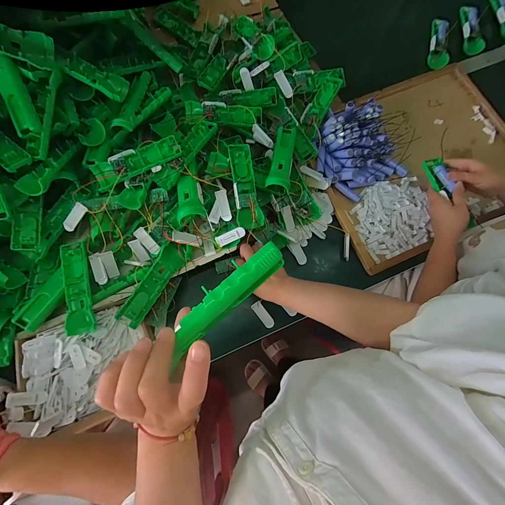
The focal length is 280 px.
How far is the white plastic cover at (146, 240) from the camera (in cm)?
54.1
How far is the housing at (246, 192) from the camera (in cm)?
54.6
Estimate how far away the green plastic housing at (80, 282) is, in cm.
50.9
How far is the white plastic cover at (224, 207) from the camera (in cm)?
54.6
